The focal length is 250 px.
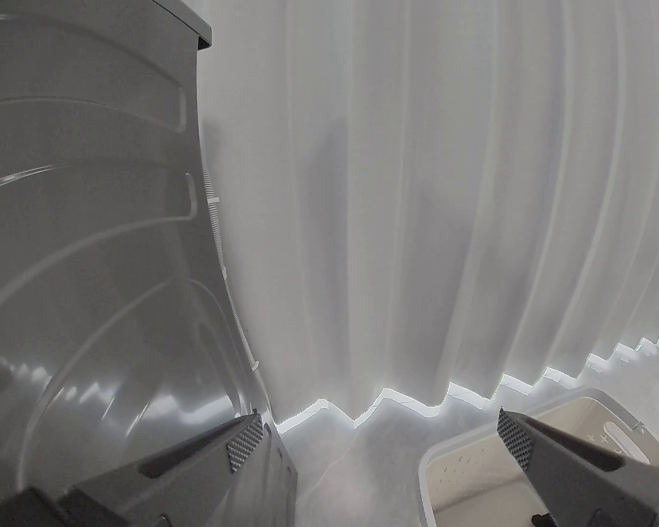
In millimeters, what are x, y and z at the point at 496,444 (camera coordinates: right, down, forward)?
(240, 269, 266)

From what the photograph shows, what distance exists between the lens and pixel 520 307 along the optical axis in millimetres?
491

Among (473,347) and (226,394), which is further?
(473,347)

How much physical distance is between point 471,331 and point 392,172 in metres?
0.462

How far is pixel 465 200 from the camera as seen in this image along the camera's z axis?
16.42 inches

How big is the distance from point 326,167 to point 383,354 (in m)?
0.489

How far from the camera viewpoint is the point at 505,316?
1.711 ft

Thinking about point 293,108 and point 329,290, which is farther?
point 329,290

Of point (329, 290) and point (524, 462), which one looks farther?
point (329, 290)

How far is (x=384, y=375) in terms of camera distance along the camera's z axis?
0.689 meters

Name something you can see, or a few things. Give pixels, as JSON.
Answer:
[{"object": "washing machine", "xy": [55, 256]}]

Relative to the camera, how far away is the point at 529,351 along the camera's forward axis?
0.605 m

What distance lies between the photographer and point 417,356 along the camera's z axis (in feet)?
2.002

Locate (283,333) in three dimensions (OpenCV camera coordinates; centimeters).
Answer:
(-10.7, 15.8, 57.2)

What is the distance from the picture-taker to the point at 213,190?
403mm

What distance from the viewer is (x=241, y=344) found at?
34.1cm

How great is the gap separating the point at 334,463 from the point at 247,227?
1.936 ft

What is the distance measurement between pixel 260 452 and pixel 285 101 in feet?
1.946
